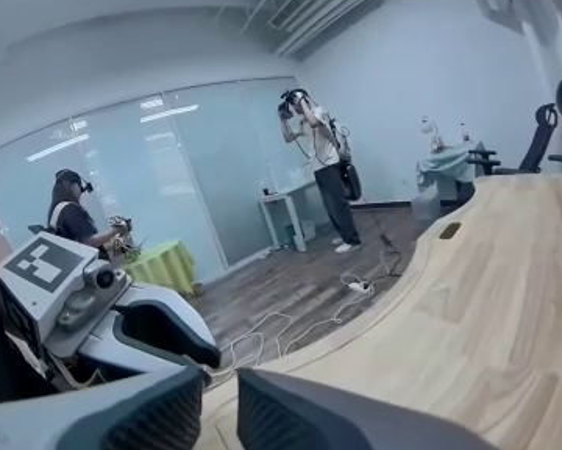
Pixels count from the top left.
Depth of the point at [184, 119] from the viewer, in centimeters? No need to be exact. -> It's about 267 cm away.
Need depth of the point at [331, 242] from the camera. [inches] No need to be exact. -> Estimated at 119 in.
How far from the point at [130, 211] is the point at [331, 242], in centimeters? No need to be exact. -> Straight line: 247 cm.
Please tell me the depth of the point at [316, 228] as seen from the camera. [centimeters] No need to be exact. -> Approximately 363 cm.
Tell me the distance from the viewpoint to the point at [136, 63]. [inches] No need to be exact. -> 89 in or so.
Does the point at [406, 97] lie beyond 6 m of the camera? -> no
